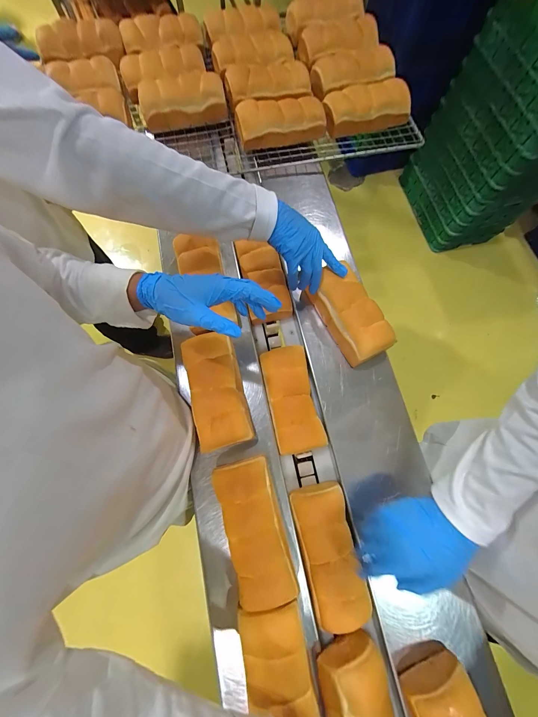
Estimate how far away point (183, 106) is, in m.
0.602
